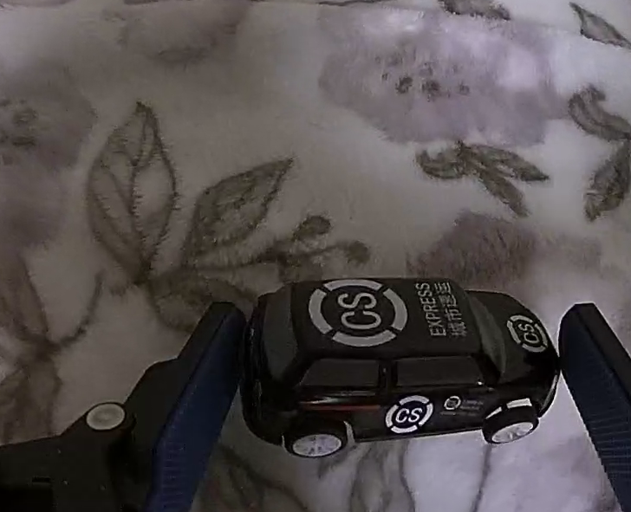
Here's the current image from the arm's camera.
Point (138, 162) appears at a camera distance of 139 millimetres.
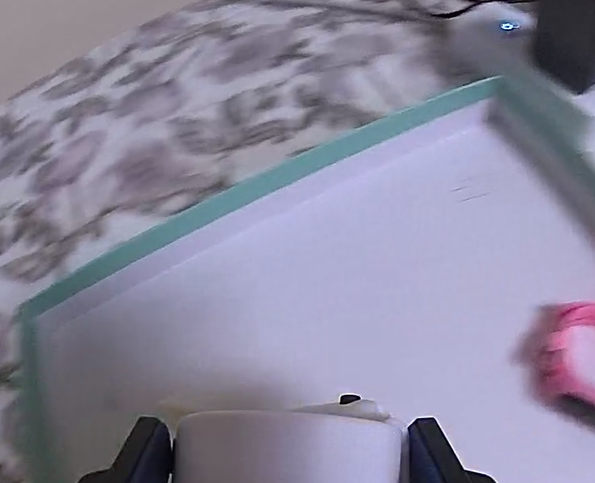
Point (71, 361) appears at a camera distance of 247 millimetres.
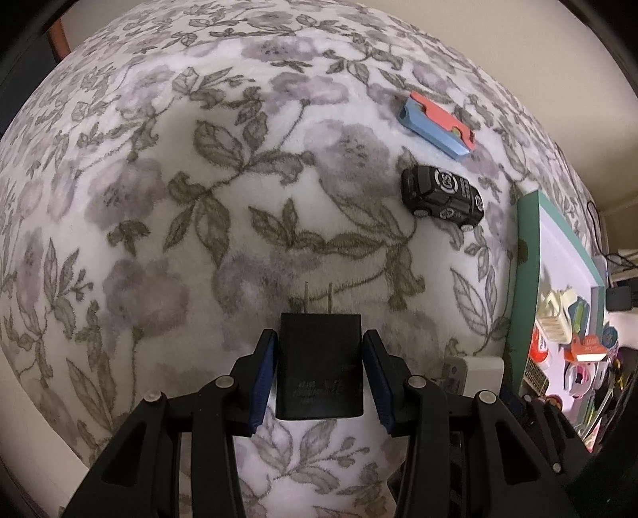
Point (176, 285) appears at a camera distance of 123 millimetres.
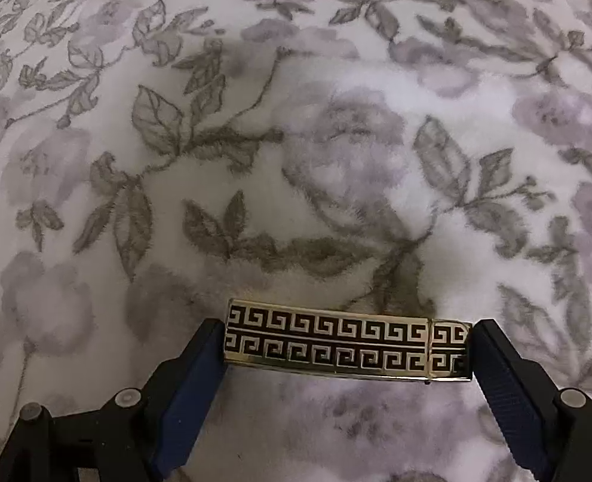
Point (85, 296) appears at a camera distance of 145 millimetres.
